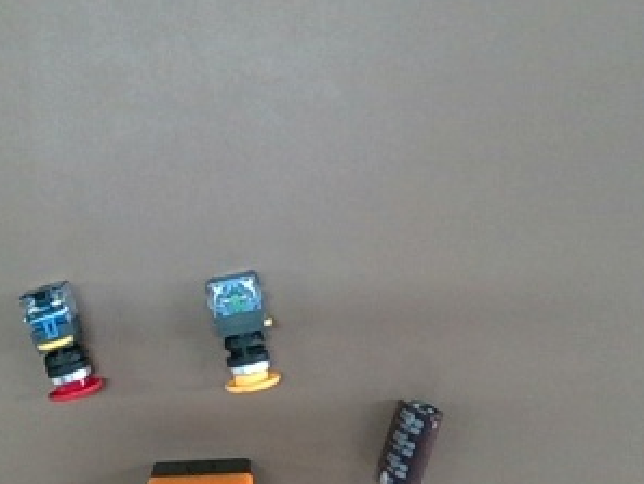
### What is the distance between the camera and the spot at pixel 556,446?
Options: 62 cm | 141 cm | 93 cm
62 cm

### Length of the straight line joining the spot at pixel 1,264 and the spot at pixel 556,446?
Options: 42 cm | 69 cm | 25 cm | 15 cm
42 cm

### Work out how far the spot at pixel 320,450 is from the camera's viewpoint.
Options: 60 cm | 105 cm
60 cm

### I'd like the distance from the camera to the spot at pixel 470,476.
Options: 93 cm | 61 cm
61 cm

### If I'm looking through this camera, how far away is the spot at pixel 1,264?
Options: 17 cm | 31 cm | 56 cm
56 cm

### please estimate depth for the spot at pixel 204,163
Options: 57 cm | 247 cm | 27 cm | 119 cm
57 cm

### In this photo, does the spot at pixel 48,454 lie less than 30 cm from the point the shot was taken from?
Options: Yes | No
No

